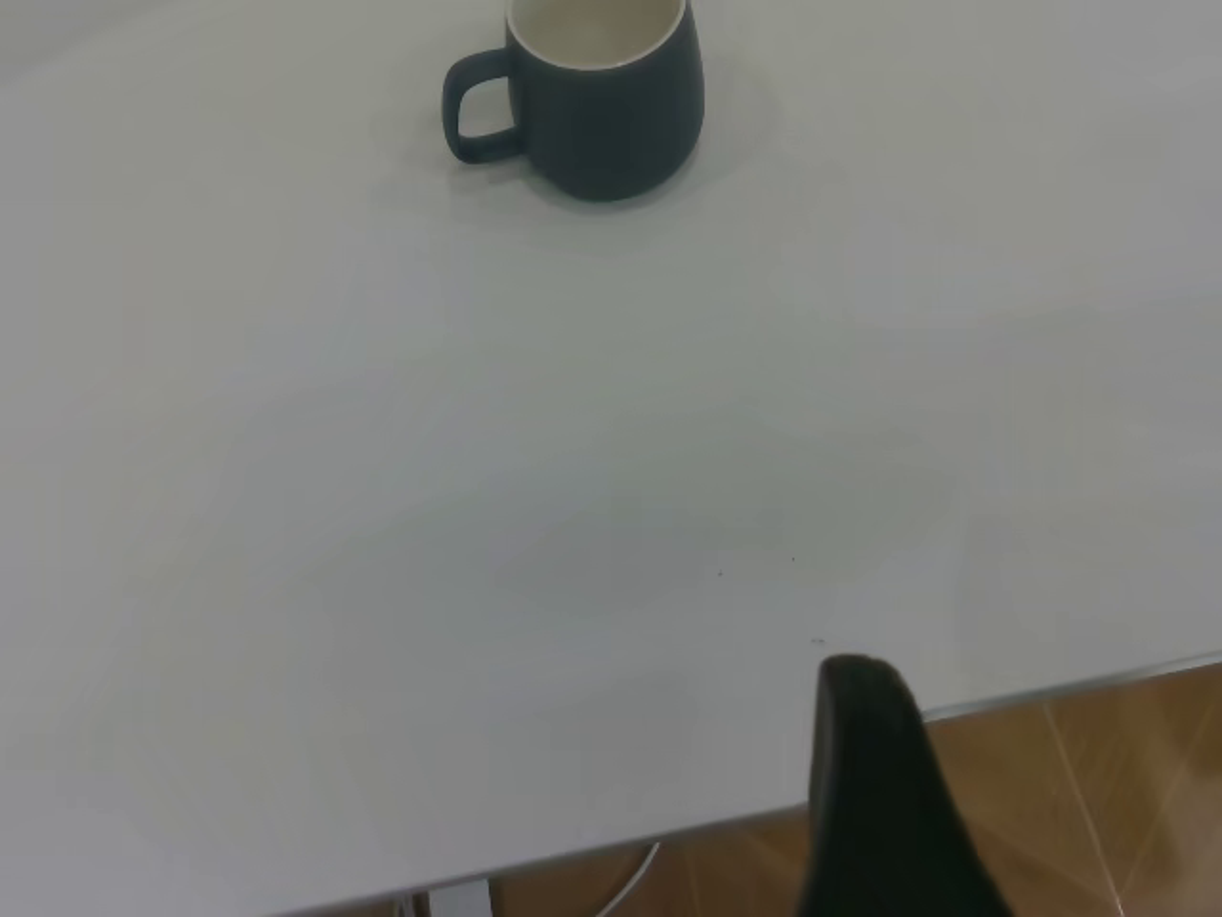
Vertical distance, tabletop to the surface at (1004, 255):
0.0 centimeters.
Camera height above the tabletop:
45.9 centimeters.
